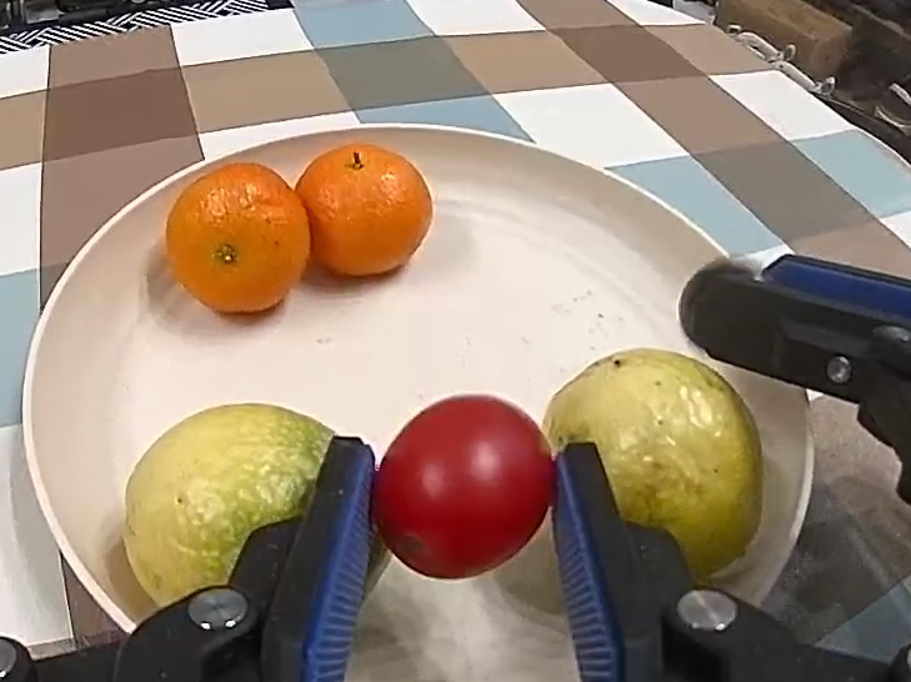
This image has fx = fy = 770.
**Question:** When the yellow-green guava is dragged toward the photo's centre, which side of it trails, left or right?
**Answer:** left

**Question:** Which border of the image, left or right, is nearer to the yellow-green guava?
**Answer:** left

